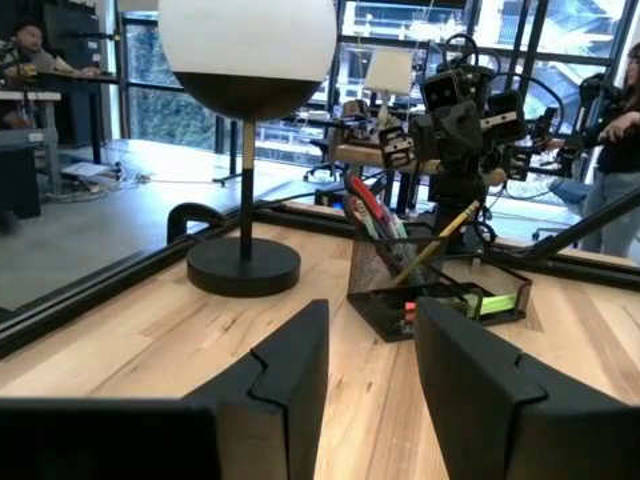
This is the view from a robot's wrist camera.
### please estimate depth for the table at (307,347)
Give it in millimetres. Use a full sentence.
From where the picture was taken, the table at (307,347) is about 77 millimetres away.

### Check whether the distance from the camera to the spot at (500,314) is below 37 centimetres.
No.

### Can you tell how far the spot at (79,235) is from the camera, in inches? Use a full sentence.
The range from the camera to the spot at (79,235) is 119 inches.

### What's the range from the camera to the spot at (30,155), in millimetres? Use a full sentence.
The camera sees the spot at (30,155) at a depth of 3054 millimetres.

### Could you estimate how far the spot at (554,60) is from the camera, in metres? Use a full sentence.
The spot at (554,60) appears at a camera distance of 3.65 metres.

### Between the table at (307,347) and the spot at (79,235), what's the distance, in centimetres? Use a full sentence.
The vector from the table at (307,347) to the spot at (79,235) has a length of 338 centimetres.

